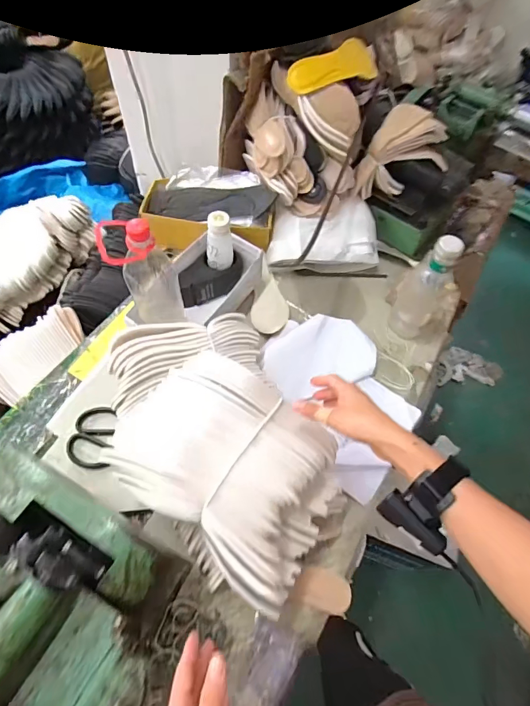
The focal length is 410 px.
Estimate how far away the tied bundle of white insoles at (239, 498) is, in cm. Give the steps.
Edge pixels: (118, 418), (293, 583)
True span ≈ 31.0 cm
Apparent span = √((293 − 118)² + (583 − 418)²) = 241 px
Depth = focal length × true span ÷ apparent span = 410 × 31.0 ÷ 241 = 52.7 cm
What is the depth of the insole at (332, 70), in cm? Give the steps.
Edge pixels: (286, 77), (374, 56)
True span ≈ 17.5 cm
Apparent span = √((374 − 286)² + (77 − 56)²) = 90 px
Depth = focal length × true span ÷ apparent span = 410 × 17.5 ÷ 90 = 79.7 cm
